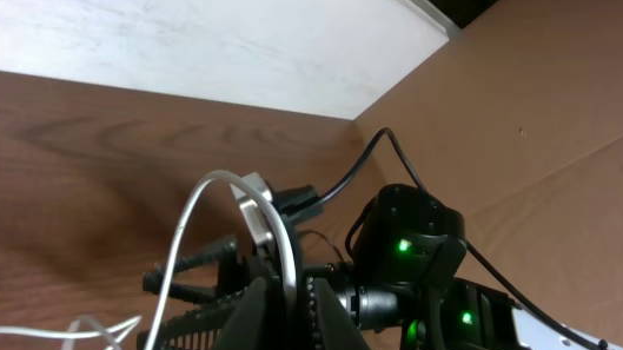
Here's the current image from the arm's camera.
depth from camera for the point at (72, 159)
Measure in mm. Approximately 479 mm
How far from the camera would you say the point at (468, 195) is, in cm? Approximately 100.5 cm
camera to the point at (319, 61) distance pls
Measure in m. Approximately 0.820 m
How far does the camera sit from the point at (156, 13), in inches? Approximately 20.2 in
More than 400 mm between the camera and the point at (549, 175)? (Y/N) Y
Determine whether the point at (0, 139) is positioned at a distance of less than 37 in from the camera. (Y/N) Y
